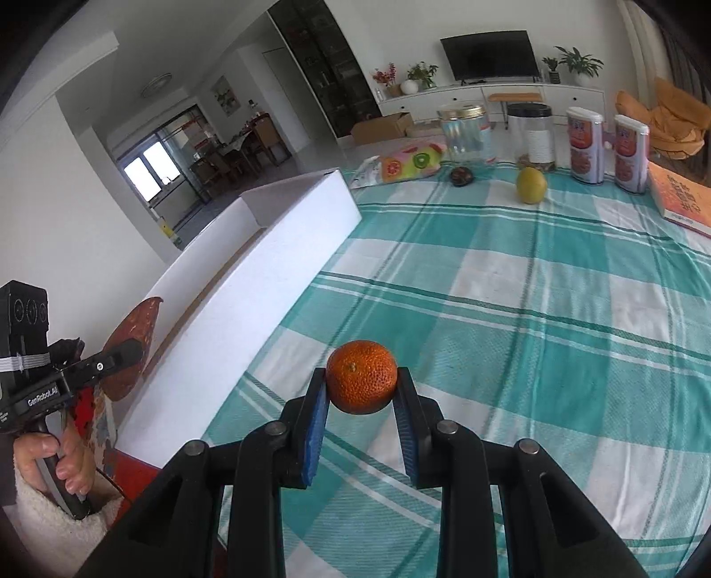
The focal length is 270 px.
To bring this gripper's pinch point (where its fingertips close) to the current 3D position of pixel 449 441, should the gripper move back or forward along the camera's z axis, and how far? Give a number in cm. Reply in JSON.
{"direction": "back", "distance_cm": 6.0}

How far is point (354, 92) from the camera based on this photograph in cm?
244.4

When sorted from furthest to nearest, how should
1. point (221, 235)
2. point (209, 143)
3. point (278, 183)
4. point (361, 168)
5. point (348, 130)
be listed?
point (209, 143) → point (348, 130) → point (361, 168) → point (221, 235) → point (278, 183)

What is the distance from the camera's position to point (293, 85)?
317.0 cm

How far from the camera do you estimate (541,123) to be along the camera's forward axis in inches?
11.39

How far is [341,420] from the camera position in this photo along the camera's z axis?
230 millimetres

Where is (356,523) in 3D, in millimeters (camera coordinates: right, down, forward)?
(-2, 166, 161)

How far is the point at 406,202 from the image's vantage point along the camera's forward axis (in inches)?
16.91

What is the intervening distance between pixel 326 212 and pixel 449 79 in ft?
9.061

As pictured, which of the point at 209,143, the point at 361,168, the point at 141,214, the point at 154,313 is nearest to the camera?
the point at 154,313

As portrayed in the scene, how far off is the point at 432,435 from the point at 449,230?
0.318m

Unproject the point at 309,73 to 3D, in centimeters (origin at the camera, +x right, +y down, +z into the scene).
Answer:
(-60.3, -282.0, 239.5)

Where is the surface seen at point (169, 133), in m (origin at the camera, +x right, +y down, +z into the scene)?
(-3.648, -3.307, 3.514)

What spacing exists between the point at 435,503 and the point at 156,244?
3.546m

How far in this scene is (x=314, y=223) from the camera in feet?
1.203

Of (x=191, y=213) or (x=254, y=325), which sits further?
(x=191, y=213)

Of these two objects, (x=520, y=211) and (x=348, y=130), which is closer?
(x=520, y=211)

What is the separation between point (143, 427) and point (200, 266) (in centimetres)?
37.4

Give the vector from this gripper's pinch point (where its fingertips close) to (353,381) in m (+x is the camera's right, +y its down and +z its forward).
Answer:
(-0.003, -0.008, -0.026)

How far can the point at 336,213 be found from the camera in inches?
15.55

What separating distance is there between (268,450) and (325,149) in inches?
149.40

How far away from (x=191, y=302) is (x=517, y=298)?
570 millimetres

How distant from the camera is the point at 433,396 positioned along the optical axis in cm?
21.1

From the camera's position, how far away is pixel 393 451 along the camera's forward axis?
0.635 feet

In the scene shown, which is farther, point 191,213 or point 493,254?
point 191,213

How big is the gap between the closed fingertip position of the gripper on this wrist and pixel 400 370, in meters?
0.023

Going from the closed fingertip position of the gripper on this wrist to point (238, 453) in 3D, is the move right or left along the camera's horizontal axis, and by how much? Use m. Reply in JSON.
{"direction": "left", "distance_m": 0.035}
